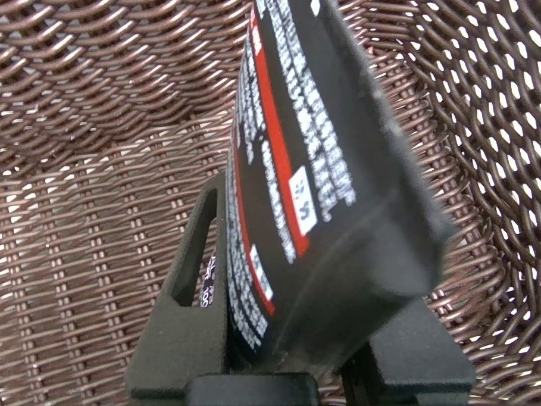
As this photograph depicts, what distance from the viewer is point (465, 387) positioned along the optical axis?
0.229 ft

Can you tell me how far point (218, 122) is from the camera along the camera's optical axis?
0.796ft

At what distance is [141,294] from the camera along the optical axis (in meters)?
0.214

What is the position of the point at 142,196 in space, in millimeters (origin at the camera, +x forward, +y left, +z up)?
(231, 79, 4)

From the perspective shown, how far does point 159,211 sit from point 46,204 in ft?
0.245

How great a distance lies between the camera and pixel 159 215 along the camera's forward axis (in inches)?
8.93

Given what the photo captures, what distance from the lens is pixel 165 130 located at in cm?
24.1

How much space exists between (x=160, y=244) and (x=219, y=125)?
0.271 ft

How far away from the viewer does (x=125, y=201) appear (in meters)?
0.230

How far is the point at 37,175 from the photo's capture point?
0.235 meters

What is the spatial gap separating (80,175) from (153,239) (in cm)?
6.6

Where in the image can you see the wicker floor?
(38, 254)

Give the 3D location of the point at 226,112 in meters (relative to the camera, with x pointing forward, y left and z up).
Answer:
(0.245, 0.029, 0.058)

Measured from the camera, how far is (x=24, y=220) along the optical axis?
0.747 feet
